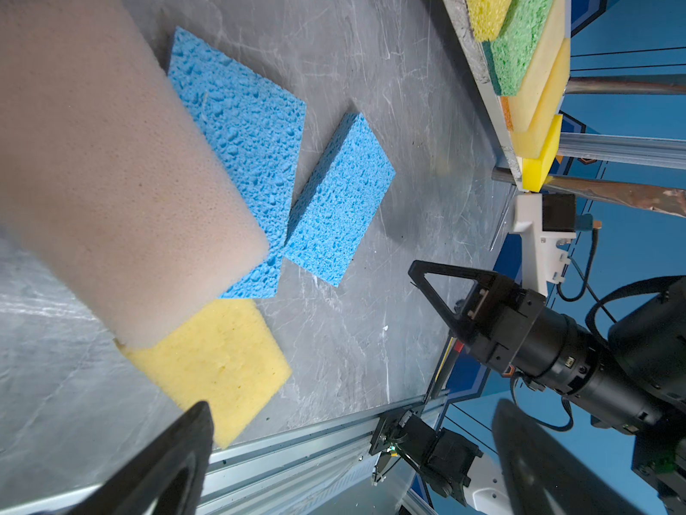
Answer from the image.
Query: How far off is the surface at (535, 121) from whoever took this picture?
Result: 0.327 metres.
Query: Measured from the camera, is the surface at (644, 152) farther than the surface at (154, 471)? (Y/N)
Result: Y.
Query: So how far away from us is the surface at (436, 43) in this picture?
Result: 0.292 metres.
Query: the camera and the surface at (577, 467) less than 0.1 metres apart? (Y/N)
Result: Y.
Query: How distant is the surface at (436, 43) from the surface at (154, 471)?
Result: 0.365 metres.
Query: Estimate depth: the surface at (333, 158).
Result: 0.223 metres.
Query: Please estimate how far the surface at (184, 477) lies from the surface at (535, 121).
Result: 0.419 metres.
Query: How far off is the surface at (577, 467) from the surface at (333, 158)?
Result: 0.206 metres.
